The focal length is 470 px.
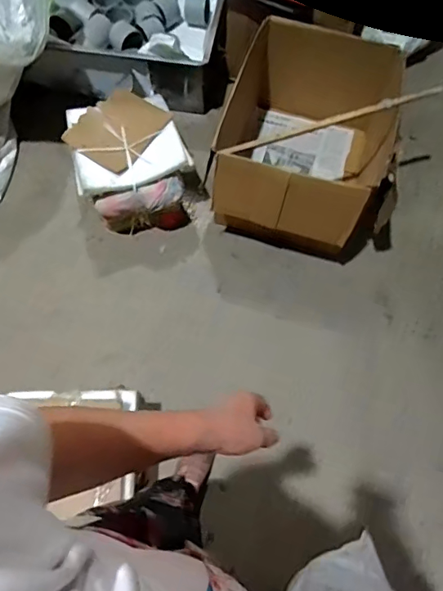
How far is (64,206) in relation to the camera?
1600 millimetres

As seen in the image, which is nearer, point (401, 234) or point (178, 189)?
point (178, 189)

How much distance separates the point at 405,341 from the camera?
1423mm

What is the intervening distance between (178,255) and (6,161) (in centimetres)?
70.5

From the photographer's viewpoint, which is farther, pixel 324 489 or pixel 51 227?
pixel 51 227

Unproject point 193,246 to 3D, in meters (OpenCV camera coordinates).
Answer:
(-0.093, -0.161, 1.547)

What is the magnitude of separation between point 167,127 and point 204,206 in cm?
29.4

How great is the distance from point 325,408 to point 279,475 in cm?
22.8

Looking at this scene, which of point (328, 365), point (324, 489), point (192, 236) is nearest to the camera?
point (324, 489)

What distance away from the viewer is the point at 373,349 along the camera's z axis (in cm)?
138.8

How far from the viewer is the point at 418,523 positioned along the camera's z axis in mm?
1235

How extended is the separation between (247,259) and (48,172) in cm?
77.4

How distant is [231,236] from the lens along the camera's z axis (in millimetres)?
1551

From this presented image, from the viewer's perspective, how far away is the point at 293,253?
1.454m

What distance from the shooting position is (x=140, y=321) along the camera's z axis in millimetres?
1423

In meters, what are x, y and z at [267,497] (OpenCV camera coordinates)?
(0.122, 0.531, 1.231)

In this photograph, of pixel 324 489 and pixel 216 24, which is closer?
pixel 324 489

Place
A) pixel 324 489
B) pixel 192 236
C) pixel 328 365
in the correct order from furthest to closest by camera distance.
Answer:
pixel 192 236
pixel 328 365
pixel 324 489

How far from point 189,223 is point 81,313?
466 millimetres

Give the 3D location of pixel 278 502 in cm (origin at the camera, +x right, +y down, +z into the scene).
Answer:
(14.9, 54.0, 122.2)

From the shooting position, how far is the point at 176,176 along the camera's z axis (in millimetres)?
1422

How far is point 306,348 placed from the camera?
1.388m

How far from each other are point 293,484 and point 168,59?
4.572 ft
